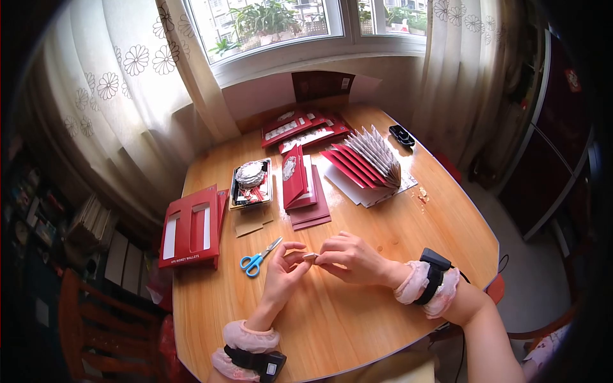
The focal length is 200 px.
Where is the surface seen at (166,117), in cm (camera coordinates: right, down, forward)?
(-52.2, -28.3, 57.8)

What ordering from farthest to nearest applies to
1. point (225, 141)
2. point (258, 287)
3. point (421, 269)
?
1. point (225, 141)
2. point (258, 287)
3. point (421, 269)

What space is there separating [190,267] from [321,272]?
317 millimetres

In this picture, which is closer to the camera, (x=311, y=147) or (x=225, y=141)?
(x=311, y=147)

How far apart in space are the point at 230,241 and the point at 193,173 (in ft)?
1.252

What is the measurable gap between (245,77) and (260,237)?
0.607 m

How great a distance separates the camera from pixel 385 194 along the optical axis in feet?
1.544

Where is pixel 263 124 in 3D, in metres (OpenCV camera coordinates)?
(-0.163, -0.273, 0.761)

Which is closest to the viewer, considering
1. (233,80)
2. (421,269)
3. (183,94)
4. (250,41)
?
(421,269)

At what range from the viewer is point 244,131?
77.9cm

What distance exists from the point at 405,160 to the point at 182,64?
780 millimetres

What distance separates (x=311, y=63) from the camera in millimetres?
650

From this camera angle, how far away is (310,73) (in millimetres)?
633

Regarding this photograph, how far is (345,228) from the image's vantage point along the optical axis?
0.437 meters

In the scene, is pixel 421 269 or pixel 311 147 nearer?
pixel 421 269

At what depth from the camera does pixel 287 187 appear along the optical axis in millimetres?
541

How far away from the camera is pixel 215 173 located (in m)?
0.657

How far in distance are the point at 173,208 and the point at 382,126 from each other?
76.7 centimetres

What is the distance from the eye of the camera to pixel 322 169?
1.852ft

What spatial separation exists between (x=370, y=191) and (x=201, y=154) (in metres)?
0.671

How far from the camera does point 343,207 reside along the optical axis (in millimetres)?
475

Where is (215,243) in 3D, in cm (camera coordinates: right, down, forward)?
(-20.2, 12.1, 41.1)

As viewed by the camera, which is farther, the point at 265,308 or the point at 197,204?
the point at 197,204
